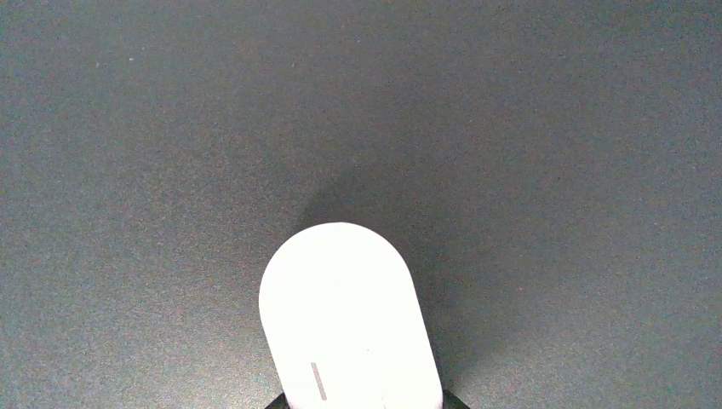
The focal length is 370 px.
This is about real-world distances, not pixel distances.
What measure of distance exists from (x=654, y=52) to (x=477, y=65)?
4.9cm

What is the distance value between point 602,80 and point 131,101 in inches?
5.26

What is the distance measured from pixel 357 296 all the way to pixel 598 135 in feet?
0.27

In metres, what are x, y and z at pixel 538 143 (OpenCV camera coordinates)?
(0.051, -0.018, 0.104)

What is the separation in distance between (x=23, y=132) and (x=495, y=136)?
0.14 m

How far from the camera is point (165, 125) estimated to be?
4.16 inches

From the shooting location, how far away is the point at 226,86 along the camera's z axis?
10.4 centimetres

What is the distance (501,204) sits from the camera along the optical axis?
0.345ft

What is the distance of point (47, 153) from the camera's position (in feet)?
0.35

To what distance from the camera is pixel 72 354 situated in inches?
4.41

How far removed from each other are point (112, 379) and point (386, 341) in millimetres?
90

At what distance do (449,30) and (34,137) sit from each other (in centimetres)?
12.4

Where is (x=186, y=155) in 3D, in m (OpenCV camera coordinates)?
(-0.049, -0.015, 0.106)

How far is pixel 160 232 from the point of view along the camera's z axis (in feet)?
0.35

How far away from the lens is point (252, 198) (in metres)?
0.11

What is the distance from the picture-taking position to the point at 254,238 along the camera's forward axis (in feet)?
0.35

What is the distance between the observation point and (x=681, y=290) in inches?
4.17

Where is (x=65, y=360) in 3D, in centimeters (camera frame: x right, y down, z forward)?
(-9.0, 4.7, 11.2)
